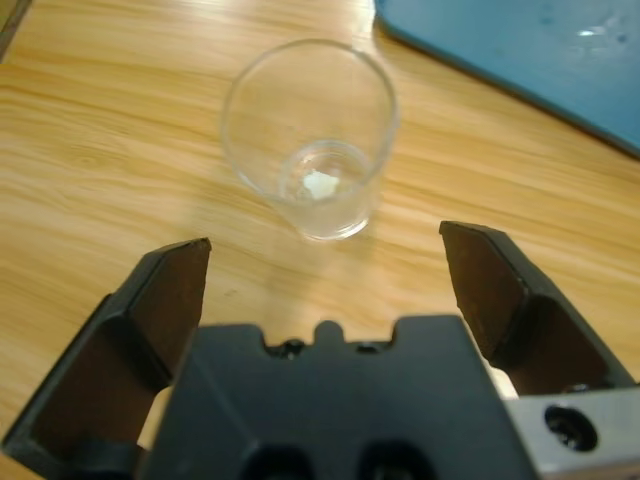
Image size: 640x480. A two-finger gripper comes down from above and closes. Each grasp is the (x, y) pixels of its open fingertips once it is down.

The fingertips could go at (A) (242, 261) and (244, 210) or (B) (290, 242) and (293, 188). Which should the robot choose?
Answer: B

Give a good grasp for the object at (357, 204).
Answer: [[304, 194], [306, 245]]

